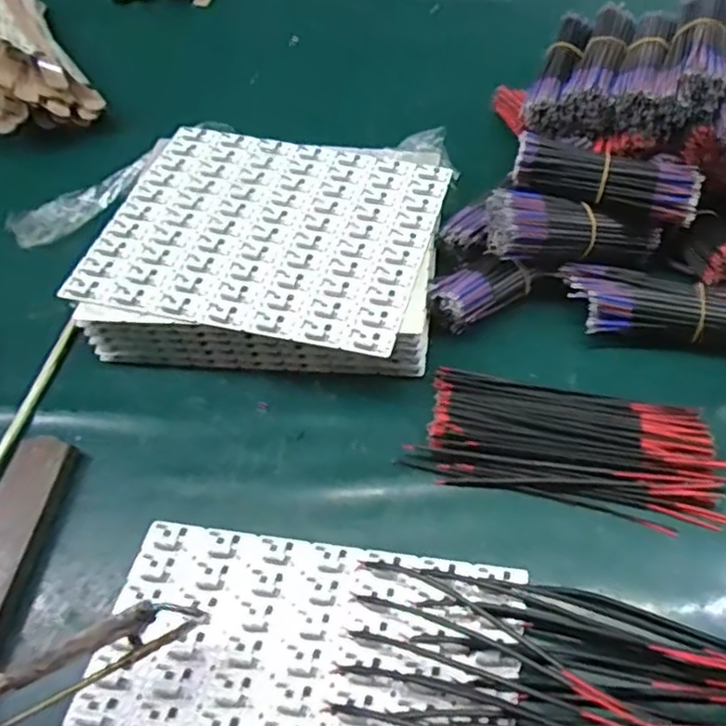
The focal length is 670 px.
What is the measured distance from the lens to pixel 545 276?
0.520m

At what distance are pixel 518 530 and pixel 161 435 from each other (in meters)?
0.258

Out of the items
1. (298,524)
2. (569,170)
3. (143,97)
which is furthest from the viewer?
(143,97)

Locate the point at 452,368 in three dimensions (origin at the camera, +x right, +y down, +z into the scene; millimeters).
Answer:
(70, 3, 505)

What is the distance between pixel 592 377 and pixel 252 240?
277mm

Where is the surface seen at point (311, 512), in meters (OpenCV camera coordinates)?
(-0.030, 0.097, 0.457)

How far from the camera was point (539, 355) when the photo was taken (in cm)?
50.4

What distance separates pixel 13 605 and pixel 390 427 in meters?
0.244

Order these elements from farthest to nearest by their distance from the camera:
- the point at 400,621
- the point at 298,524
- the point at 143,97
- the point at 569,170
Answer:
the point at 143,97
the point at 569,170
the point at 298,524
the point at 400,621

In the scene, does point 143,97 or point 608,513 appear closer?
point 608,513

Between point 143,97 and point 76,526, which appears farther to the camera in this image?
point 143,97

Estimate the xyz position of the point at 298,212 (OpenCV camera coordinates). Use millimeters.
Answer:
(-47, -120, 543)

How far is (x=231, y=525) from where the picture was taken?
1.515 ft

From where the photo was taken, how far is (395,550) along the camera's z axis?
437 millimetres

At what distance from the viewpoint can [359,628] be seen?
1.350ft

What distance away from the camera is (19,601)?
1.458ft

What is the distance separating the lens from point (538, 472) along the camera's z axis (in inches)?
17.57

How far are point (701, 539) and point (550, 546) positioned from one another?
10.0cm

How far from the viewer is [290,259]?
51.5cm

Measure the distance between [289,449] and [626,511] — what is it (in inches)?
9.27

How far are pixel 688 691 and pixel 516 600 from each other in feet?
0.358

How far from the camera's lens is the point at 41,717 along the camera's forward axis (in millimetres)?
402
